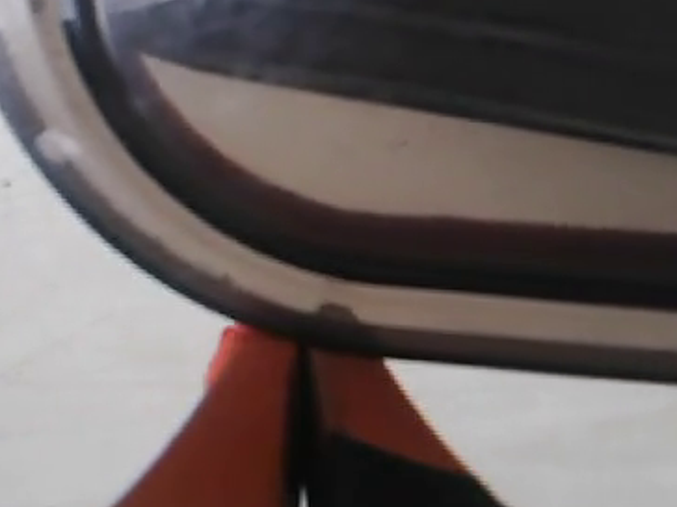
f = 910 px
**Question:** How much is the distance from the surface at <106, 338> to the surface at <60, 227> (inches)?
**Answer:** Approximately 1.3 inches.

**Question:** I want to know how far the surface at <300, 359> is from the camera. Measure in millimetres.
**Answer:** Roughly 102 millimetres from the viewpoint.

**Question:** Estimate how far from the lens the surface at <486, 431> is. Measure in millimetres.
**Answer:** Roughly 221 millimetres from the viewpoint.

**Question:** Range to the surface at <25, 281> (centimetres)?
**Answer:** 20.8 centimetres.

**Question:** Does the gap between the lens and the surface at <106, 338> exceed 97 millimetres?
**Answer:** Yes.

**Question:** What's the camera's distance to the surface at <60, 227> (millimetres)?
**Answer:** Depth: 197 millimetres.

